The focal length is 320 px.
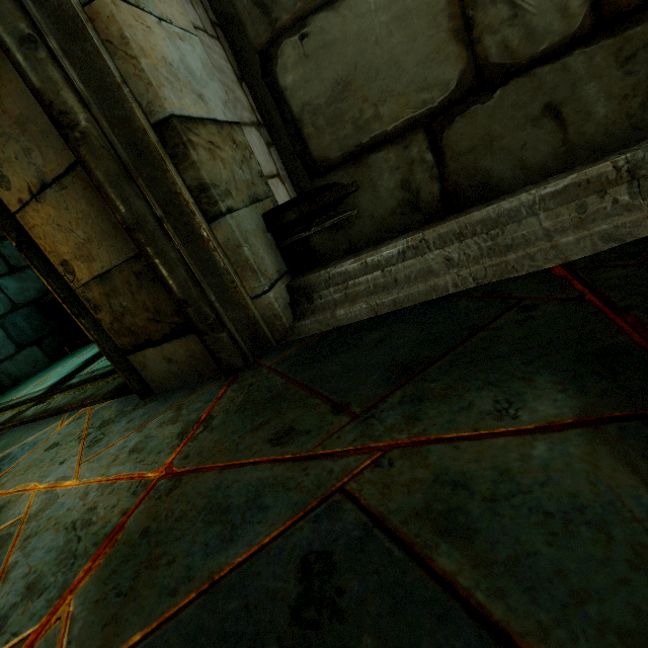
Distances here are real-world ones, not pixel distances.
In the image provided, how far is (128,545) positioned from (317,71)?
1.43m

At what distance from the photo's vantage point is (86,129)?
3.08 feet

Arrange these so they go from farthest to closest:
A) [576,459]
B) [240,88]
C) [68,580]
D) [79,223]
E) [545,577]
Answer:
1. [240,88]
2. [79,223]
3. [68,580]
4. [576,459]
5. [545,577]

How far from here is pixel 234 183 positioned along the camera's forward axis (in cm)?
125

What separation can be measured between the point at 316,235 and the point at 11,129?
1028 mm

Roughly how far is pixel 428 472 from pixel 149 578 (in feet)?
1.77

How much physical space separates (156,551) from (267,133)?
3.41 metres

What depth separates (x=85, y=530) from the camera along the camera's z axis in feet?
2.64

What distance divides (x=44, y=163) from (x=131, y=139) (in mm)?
290

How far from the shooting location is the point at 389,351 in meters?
0.91

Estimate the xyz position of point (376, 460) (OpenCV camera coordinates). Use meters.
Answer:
(0.10, 0.25, 0.60)

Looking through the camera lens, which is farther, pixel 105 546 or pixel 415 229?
pixel 415 229

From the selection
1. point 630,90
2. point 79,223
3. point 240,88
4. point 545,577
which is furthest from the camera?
point 240,88

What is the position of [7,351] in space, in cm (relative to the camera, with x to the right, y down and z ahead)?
(-358, 31, 366)

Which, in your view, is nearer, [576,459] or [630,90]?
[576,459]

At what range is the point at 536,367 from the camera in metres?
0.63

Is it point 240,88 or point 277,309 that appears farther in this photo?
point 240,88

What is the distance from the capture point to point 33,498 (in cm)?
108

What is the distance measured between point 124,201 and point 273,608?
1103mm

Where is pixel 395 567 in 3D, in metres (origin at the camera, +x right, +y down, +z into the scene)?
(0.10, 0.32, 0.43)

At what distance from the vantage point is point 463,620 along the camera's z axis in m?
0.36

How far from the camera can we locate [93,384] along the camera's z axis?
6.86 ft

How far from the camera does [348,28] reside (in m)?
1.01
